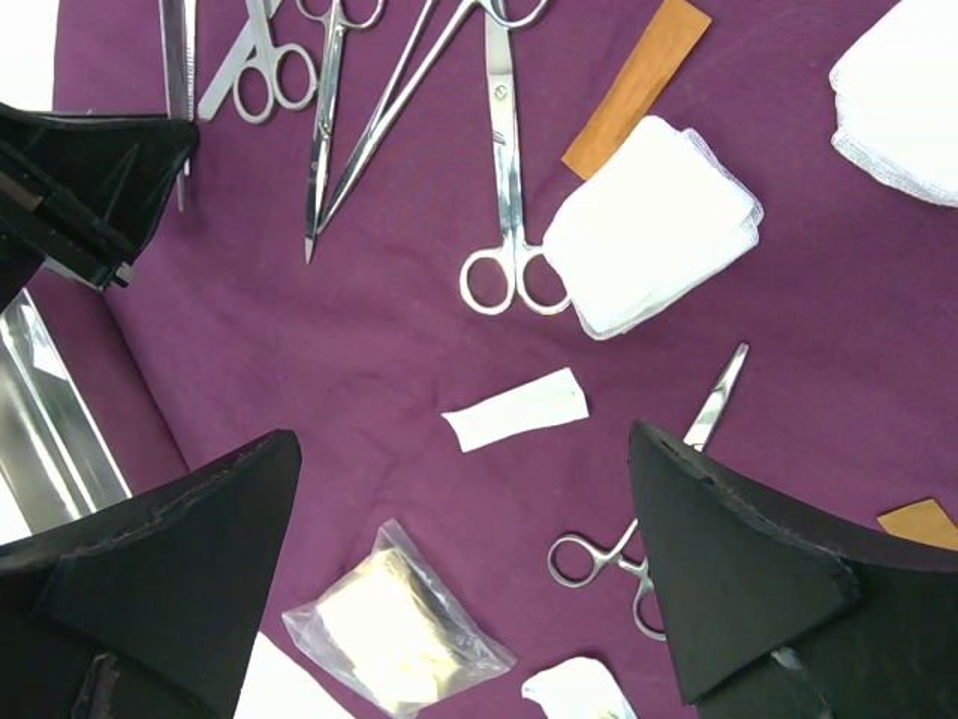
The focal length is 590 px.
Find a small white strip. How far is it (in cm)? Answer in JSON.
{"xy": [517, 409], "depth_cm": 26.1}
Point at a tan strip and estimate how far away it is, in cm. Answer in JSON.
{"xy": [636, 69], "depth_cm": 20.1}
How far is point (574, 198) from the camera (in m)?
0.22
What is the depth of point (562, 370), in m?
0.25
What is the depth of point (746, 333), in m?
0.21
